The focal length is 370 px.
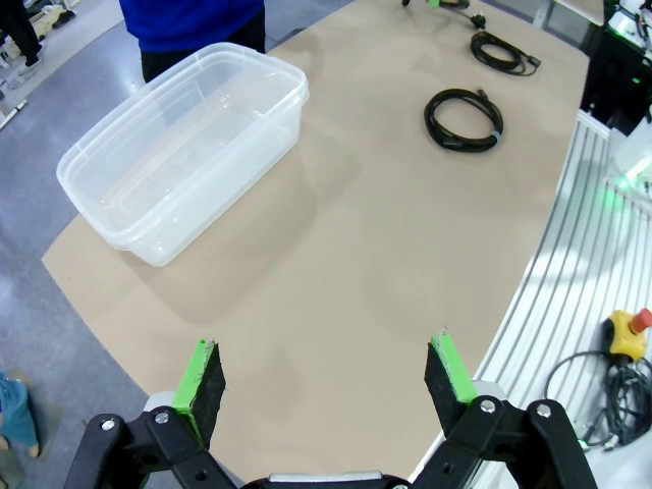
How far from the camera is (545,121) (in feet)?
1.92

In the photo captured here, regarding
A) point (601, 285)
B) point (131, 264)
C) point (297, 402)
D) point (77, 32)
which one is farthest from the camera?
point (77, 32)

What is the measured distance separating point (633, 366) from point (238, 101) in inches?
33.88

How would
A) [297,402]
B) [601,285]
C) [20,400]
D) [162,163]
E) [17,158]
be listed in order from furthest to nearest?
[17,158], [20,400], [601,285], [162,163], [297,402]

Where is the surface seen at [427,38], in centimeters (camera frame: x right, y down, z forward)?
(22.5, -46.8, 69.9)

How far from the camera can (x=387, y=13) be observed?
0.75 m

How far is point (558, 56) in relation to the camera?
71.1cm

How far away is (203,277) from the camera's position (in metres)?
0.45

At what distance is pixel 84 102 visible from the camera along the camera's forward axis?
1970mm

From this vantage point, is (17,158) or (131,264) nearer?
(131,264)

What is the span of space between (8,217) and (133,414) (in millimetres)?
1454

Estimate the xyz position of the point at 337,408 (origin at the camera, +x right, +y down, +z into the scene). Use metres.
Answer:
(0.014, 0.171, 0.378)

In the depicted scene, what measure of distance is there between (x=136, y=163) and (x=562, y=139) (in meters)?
0.74

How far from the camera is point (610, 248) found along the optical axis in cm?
62.9

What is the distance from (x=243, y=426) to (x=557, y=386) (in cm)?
50.5

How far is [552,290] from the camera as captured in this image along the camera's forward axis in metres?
0.59

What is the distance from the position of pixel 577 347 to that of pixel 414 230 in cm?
39.5

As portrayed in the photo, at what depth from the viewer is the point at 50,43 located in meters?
2.46

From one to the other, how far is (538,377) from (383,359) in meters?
0.33

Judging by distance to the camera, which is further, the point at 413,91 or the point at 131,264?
the point at 413,91

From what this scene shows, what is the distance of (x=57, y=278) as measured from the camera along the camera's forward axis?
0.45m

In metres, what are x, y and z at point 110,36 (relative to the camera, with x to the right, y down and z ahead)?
(-1.802, -1.806, 2.360)
